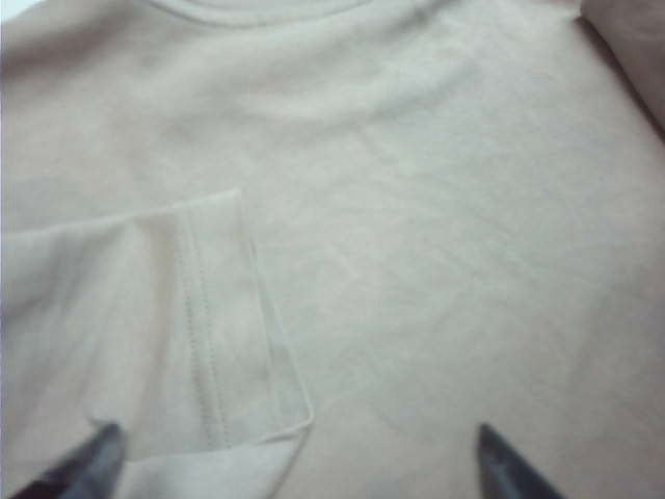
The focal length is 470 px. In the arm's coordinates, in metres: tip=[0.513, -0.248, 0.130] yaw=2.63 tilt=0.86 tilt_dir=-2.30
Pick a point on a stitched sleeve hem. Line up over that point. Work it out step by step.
Stitched sleeve hem: at (203, 323)
Where the gripper would land: (258, 426)
Offset right in the picture ≈ -0.023 m
Offset up in the picture ≈ 0.034 m
Picture right, in the arm's axes = (cos(yaw), sin(yaw)) = (cos(2.63), sin(2.63)) = (-0.872, 0.490)
Picture up, in the arm's axes = (-sin(yaw), cos(yaw)) = (-0.490, -0.872)
Move = offset right * picture right + offset up * picture up = -0.023 * (-0.872, 0.490) + 0.034 * (-0.490, -0.872) = (0.003, -0.041) m
New position = tip + move = (0.513, -0.248) + (0.003, -0.041) = (0.516, -0.289) m
Length of the move = sqrt(0.003^2 + (-0.041)^2) = 0.041 m
Lined up before the move (within 0.02 m)? 0.041 >= 0.02, so no
